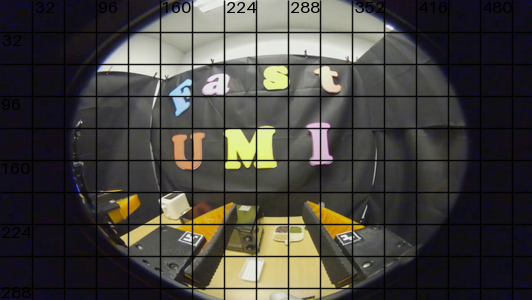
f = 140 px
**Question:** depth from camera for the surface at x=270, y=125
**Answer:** approximately 87 centimeters

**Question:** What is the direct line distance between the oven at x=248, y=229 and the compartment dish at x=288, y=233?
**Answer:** approximately 29 centimeters

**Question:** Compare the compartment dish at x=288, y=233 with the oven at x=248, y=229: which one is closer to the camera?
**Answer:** the oven

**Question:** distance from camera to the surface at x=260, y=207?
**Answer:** approximately 62 centimeters

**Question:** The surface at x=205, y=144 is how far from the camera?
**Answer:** approximately 89 centimeters

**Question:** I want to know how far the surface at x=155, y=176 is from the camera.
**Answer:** approximately 89 centimeters

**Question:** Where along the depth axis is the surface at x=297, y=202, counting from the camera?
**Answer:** approximately 85 centimeters

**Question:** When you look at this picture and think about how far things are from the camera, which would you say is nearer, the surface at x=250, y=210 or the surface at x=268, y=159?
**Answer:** the surface at x=250, y=210

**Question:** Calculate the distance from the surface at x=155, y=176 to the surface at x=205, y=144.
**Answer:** approximately 68 centimeters

